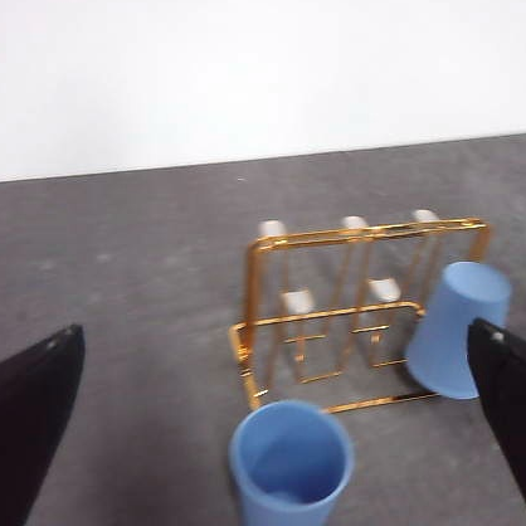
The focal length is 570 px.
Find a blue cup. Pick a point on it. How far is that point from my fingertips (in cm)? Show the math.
Where the fingertips would meet: pixel (277, 340), depth ≈ 13.3 cm
Blue cup: pixel (291, 459), depth ≈ 44.8 cm
Ahead = object depth - fingertip depth = 44.8 - 13.3 = 31.5 cm
Right of the fingertips ≈ 1.1 cm
Down from the fingertips ≈ 15.7 cm
Straight-line distance = √(ahead² + right² + down²) = √(31.5² + 1.1² + 15.7²) = 35.2 cm
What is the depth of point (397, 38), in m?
0.869
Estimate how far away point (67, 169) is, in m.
0.839
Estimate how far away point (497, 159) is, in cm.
97.9
